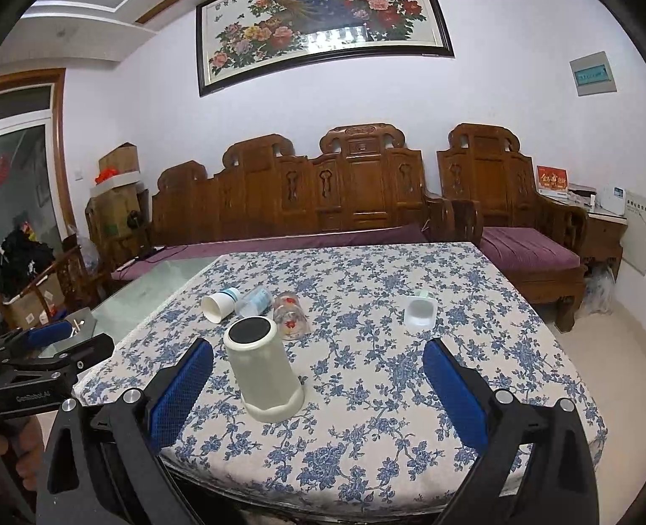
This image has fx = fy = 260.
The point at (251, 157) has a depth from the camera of 160 centimetres.
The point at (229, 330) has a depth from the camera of 30 centimetres.
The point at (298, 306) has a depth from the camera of 51 centimetres.
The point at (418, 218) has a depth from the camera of 145 centimetres.
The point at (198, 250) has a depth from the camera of 158 centimetres.
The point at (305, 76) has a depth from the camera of 137 centimetres.
